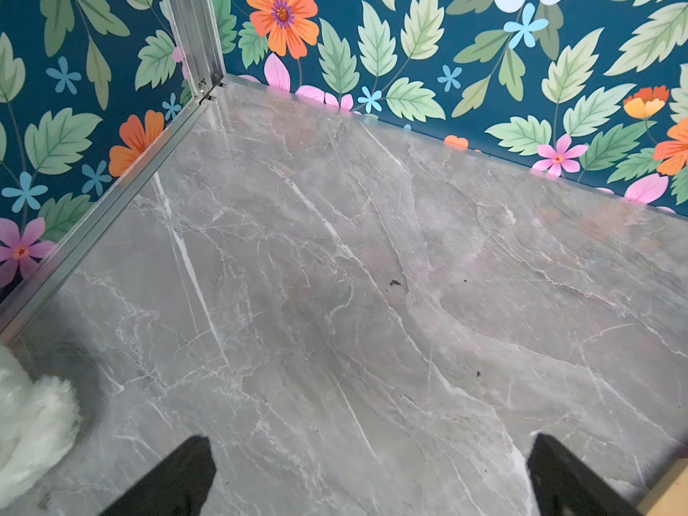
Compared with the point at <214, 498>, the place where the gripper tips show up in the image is higher.
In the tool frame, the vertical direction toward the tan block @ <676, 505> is down.
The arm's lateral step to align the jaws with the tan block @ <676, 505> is 21.5cm right.
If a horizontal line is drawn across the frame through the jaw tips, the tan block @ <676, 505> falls below it.
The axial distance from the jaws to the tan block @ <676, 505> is 7.6cm.
